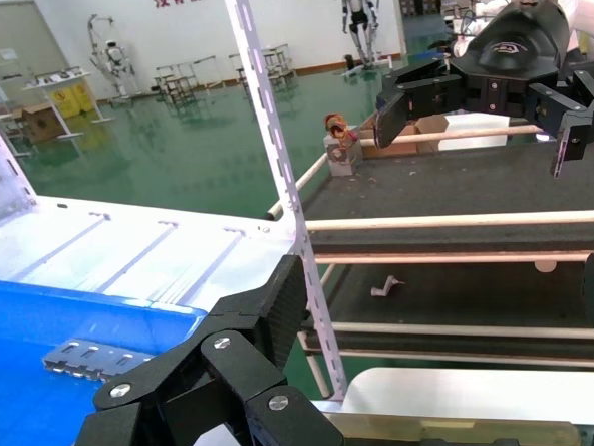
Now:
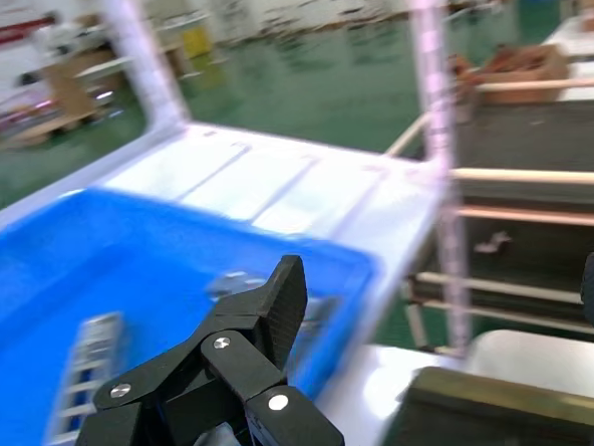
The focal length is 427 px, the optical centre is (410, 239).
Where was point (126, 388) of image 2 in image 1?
on the gripper
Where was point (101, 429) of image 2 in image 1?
on the gripper
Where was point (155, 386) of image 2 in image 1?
on the gripper
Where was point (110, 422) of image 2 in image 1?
on the gripper
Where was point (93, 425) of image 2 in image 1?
on the gripper
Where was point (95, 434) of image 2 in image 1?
on the gripper
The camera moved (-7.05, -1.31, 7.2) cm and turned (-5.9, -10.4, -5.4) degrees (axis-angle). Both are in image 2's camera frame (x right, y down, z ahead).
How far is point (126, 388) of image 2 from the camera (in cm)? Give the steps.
Same point in image 1: it moves with the camera, so can't triangulate
Depth by eye ≈ 9.3 cm
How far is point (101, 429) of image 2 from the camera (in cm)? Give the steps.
Same point in image 1: it moves with the camera, so can't triangulate
Depth by eye ≈ 8.1 cm
